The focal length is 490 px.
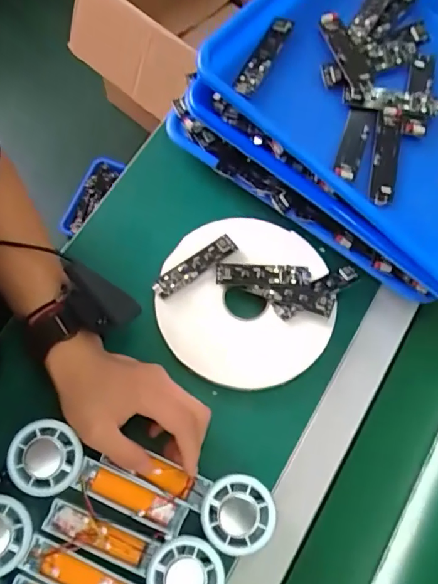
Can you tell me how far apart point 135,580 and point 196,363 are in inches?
7.33

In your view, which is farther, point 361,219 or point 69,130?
point 69,130

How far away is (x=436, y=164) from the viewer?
471 mm

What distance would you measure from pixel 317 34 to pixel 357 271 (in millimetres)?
226

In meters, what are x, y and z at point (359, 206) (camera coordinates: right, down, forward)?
(0.121, -0.073, 0.432)

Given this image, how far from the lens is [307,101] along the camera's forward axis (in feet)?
1.564

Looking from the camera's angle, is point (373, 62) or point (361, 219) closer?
point (361, 219)

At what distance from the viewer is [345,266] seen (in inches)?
19.21

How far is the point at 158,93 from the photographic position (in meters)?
1.059

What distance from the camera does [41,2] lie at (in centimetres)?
134.8

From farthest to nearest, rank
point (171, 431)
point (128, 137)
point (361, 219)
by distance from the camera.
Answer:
point (128, 137) → point (361, 219) → point (171, 431)

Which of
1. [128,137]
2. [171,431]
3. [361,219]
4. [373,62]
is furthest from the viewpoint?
[128,137]

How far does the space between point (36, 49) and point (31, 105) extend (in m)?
0.149

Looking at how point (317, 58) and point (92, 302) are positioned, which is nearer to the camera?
point (92, 302)

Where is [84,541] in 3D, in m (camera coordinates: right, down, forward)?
(-0.108, 0.201, 0.382)

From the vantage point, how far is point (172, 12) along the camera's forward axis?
122.3 centimetres

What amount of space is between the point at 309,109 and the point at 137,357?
0.932 ft

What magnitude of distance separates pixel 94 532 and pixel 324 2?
1.709 ft

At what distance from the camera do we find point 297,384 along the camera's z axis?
1.532 ft

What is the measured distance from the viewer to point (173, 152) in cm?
53.6

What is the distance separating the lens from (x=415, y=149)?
1.544ft

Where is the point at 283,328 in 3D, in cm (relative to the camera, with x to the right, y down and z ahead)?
(6.1, 3.6, 47.2)

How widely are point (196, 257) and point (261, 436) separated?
0.185 m
